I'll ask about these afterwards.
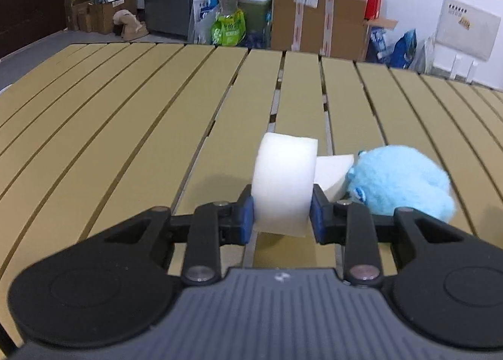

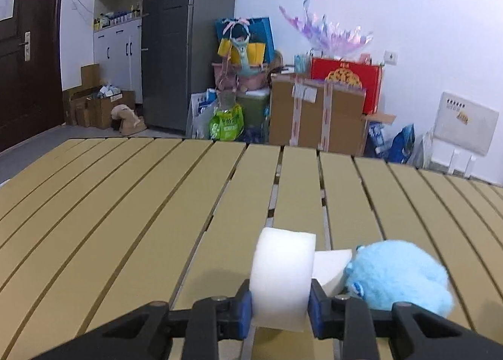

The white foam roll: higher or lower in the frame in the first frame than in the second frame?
Higher

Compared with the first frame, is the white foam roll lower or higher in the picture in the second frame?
Lower

